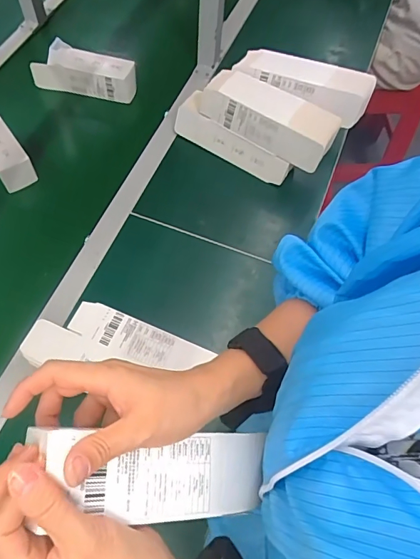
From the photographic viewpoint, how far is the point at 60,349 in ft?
1.873

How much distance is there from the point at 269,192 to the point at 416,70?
89.3cm

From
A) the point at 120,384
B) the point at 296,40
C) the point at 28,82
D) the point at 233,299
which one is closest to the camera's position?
the point at 120,384

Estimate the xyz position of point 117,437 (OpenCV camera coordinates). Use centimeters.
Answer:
(-6.0, 10.0, 26.4)

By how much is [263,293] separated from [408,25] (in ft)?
3.316

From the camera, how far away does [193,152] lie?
80.0cm

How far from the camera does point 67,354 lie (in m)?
0.570

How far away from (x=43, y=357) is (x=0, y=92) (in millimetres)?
622

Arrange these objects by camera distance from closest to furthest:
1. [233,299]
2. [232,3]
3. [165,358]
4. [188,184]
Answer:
[165,358], [233,299], [188,184], [232,3]

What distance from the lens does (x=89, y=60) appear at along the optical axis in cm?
82.9

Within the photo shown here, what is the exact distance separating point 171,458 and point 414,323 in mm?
182

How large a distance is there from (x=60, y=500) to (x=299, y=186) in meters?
0.663

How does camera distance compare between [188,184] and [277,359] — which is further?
[188,184]

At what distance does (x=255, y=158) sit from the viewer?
75.9 cm

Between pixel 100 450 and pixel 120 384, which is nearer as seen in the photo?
pixel 100 450

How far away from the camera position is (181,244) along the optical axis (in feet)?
2.319

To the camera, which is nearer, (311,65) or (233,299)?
(233,299)

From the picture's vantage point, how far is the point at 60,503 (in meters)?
0.232

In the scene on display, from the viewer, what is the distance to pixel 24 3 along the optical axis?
0.912m

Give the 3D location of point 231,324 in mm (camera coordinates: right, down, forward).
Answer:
(29, 68, 647)

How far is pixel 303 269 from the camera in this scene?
368 millimetres

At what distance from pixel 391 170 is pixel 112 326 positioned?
404mm

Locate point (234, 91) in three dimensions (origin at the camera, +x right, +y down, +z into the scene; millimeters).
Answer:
(38, -316, 706)
